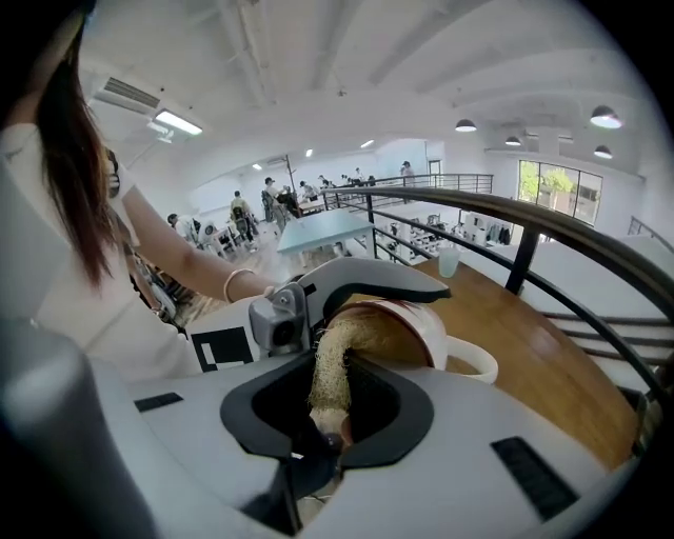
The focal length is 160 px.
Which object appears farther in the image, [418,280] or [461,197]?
[461,197]

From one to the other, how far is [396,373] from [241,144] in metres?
4.33

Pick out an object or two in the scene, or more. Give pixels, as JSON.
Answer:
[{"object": "cup", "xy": [417, 333]}]

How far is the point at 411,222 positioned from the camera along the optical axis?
0.99 metres

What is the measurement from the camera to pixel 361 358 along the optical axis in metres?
0.09

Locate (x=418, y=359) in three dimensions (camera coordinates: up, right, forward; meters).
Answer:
(-0.046, 0.044, 0.072)

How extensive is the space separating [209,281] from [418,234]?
453.0 centimetres

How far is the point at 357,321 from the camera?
0.10 m

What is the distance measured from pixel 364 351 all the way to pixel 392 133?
178.44 inches

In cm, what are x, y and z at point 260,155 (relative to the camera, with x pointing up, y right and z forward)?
(255.5, -160.1, 285.3)

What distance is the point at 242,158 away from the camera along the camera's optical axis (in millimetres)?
2815

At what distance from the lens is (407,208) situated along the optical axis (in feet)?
12.05

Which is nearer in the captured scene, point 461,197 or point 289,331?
point 289,331

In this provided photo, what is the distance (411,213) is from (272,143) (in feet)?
11.98

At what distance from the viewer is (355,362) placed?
0.08 m

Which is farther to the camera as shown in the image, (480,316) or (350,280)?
(480,316)

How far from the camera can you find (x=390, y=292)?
0.341 feet

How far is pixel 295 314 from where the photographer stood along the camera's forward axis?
0.11m
